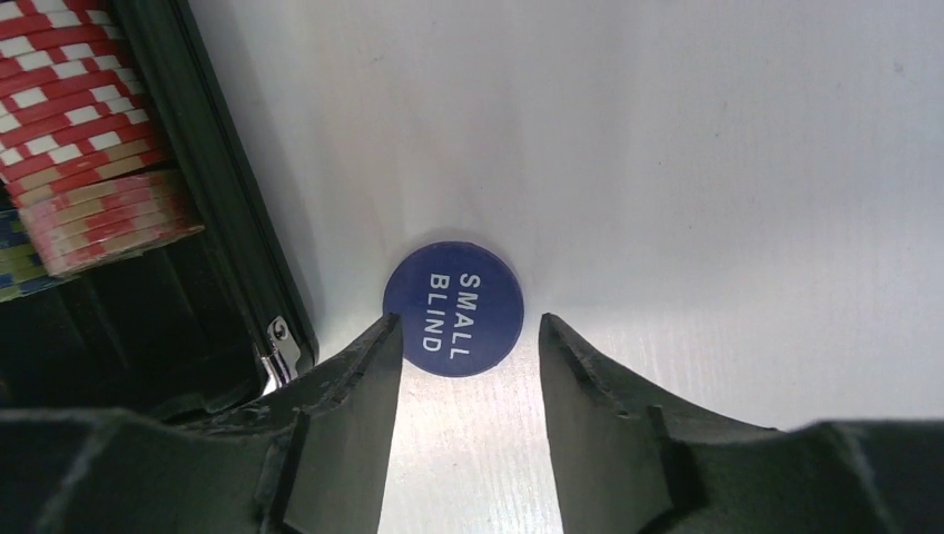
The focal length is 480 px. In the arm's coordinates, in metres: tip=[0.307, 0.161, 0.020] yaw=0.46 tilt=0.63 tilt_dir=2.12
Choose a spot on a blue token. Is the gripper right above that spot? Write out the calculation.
Blue token: pixel (453, 289)
Spot straight below the gripper: (472, 312)
Error right in the picture ≈ -0.006 m
Error up in the picture ≈ 0.008 m
Picture right, in the arm's axes = (cos(yaw), sin(yaw)) = (cos(0.46), sin(0.46)) = (0.896, 0.444)
Picture up, in the arm's axes = (-sin(yaw), cos(yaw)) = (-0.444, 0.896)
Move = error right × picture right + error up × picture up = -0.006 × (0.896, 0.444) + 0.008 × (-0.444, 0.896) = (-0.009, 0.005) m
New position = tip + move = (0.307, 0.161) + (-0.009, 0.005) = (0.298, 0.166) m
Length of the move = √((-0.009)² + 0.005²) = 0.010 m
Lined up (within 0.02 m)? 0.010 < 0.02, so yes
